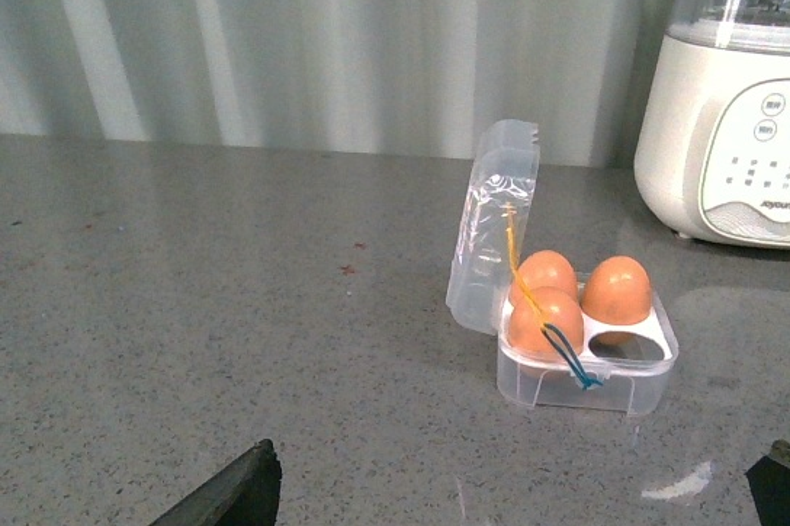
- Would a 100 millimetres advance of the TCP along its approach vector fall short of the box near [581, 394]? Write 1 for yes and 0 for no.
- 1
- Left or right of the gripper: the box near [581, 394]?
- right
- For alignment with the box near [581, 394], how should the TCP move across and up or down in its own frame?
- 55 millimetres right, 114 millimetres down
